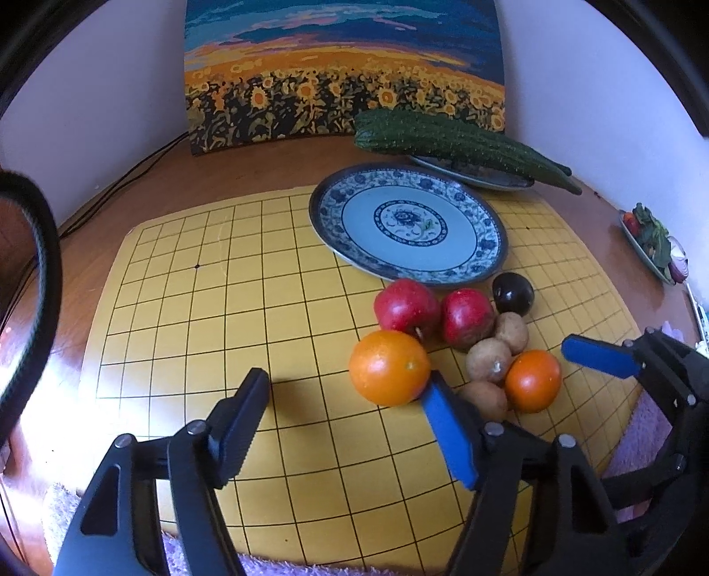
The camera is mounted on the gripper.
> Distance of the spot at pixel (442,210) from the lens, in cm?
20.6 centimeters
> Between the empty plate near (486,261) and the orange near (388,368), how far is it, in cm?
11.8 centimeters
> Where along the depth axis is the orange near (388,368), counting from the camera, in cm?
9.7 centimeters
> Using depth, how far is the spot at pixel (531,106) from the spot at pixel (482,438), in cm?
59.6 centimeters
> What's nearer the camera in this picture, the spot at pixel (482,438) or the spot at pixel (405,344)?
The spot at pixel (482,438)
